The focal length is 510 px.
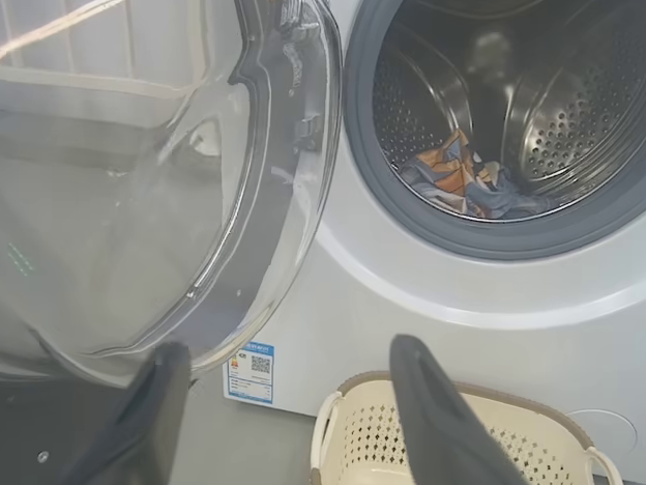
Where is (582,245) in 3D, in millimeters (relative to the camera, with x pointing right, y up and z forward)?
(261, -4, 514)

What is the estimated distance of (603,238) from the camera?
0.509 m

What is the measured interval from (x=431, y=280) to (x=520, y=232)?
105mm

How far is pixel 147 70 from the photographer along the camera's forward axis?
265mm

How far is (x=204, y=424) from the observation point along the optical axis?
26.70 inches

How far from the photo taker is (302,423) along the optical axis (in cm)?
69.3

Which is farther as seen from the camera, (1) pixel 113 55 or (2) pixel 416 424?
(1) pixel 113 55

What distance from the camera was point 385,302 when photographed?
1.860 ft

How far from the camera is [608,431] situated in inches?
23.08

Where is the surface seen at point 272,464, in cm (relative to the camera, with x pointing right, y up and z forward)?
(-6.4, -28.6, 62.9)

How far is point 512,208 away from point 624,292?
0.152 metres

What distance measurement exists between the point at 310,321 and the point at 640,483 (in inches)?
17.93

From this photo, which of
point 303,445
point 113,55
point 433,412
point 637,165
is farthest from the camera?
point 303,445

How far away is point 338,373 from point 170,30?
1.536 feet

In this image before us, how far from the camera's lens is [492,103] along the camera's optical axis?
2.614ft

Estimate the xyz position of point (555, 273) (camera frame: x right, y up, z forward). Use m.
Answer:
(0.242, -0.033, 0.532)

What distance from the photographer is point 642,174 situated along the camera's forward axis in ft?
1.559

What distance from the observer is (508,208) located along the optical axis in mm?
623

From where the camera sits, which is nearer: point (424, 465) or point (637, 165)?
point (424, 465)

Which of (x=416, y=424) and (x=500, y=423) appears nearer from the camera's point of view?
(x=416, y=424)

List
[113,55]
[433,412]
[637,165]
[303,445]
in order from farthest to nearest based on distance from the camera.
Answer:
[303,445] → [637,165] → [113,55] → [433,412]

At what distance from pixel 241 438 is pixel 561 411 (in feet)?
1.312
